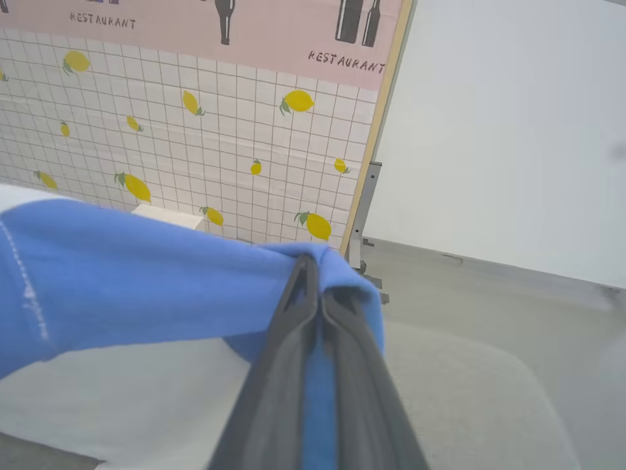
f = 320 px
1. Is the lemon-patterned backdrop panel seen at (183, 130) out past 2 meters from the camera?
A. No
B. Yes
A. No
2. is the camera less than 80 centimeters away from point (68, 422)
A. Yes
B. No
A. Yes
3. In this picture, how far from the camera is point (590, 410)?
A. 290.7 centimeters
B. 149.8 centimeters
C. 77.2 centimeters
C. 77.2 centimeters
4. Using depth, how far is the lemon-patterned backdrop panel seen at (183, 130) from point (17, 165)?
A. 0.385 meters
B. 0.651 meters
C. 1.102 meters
B. 0.651 meters
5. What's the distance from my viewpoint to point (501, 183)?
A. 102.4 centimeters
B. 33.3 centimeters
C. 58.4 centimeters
A. 102.4 centimeters
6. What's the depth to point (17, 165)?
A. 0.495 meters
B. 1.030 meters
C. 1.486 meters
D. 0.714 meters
B. 1.030 meters
